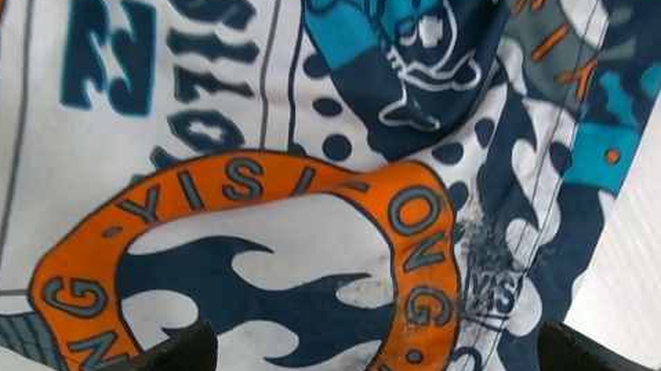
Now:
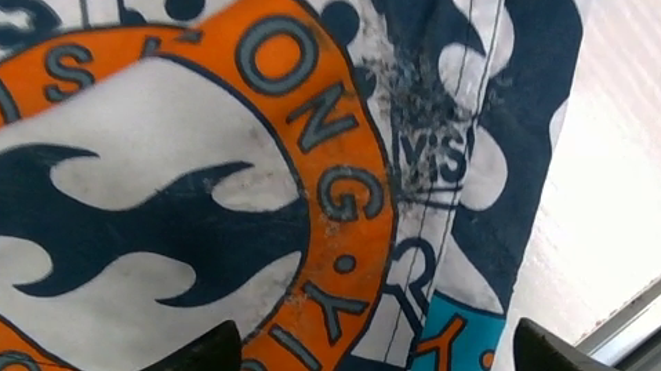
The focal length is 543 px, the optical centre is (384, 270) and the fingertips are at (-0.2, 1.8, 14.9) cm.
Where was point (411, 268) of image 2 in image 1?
[463, 368]
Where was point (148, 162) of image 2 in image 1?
[305, 262]
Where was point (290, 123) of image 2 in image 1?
[404, 252]
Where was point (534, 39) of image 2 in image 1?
[573, 227]
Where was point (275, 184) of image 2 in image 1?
[379, 290]
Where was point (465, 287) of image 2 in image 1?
out of view
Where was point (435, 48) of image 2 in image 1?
[506, 219]
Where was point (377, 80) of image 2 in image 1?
[465, 233]
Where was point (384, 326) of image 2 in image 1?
out of view
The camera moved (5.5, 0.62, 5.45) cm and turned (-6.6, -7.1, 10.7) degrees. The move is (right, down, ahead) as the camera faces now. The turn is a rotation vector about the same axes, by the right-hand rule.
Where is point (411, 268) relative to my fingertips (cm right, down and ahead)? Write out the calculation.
Same point in image 1: (463, 368)
Lens distortion: small
Without the rotation = (463, 368) rotated by (6.6, 7.1, -10.7) degrees = (543, 284)
Disparity in x = 543 - 411 = 132 px
Pixels from centre = 543 - 384 = 159 px
Depth = (focal length * move right - pixels from centre * move ahead) / disparity = (543 * 5.5 - 159 * 5.45) / 132 = (2986.5 - 866.55) / 132 = 2119.95 / 132 = 16.1 cm
Right of the camera = (x - centre x) * depth / focal length = (411 - 384) * 16.1 / 543 = 0.8 cm
Down from the camera = (y - centre y) * depth / focal length = (268 - 270) * 16.1 / 543 = -0.1 cm
From the fingertips = (right, down, depth) - fingertips = (0.8, -0.1, 16.1) - (-0.2, 1.8, 14.9) = (1.0, -1.9, 1.2) cm
Between the fingers? no
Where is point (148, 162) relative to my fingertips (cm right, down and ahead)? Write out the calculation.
Same point in image 1: (305, 262)
Lens distortion: small
Without the rotation = (305, 262) rotated by (6.6, 7.1, -10.7) degrees = (366, 208)
Disparity in x = 366 - 148 = 218 px
Pixels from centre = 366 - 384 = -18 px
Depth = (focal length * move right - pixels from centre * move ahead) / disparity = (543 * 5.5 - (-18) * 5.45) / 218 = (2986.5 - (-98.1)) / 218 = 3084.6 / 218 = 14.1 cm
Right of the camera = (x - centre x) * depth / focal length = (148 - 384) * 14.1 / 543 = -6.1 cm
Down from the camera = (y - centre y) * depth / focal length = (162 - 270) * 14.1 / 543 = -2.8 cm
From the fingertips = (right, down, depth) - fingertips = (-6.1, -2.8, 14.1) - (-0.2, 1.8, 14.9) = (-5.9, -4.6, -0.8) cm
Between the fingers? no
